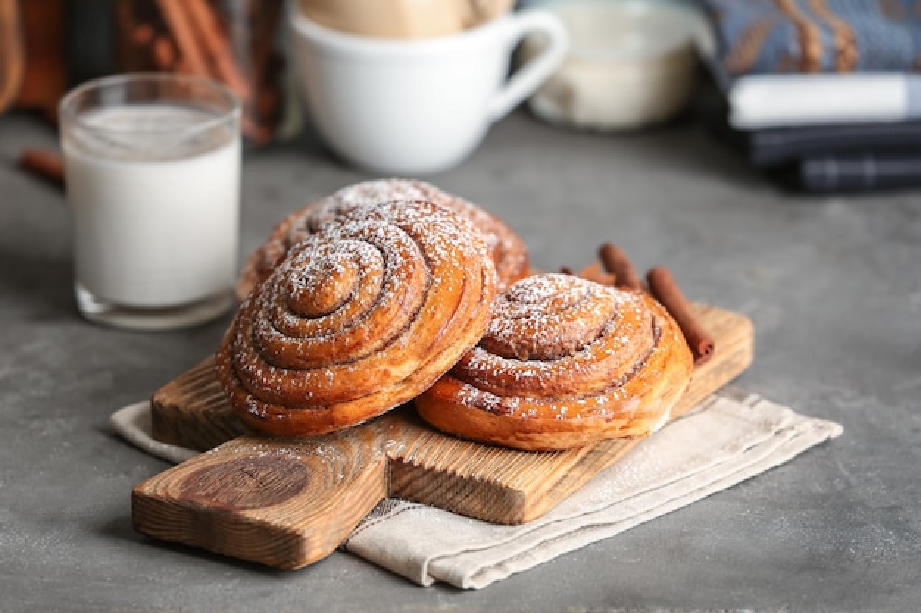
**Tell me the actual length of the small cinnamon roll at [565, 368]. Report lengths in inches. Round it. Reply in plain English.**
About 4 inches.

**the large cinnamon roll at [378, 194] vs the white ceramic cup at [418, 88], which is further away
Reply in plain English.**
Farther: the white ceramic cup

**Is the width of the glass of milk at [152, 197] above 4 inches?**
No

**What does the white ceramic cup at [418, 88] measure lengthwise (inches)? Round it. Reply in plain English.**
Estimated 5 inches.

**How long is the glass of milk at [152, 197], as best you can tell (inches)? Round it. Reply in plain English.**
I'd guess 4 inches.

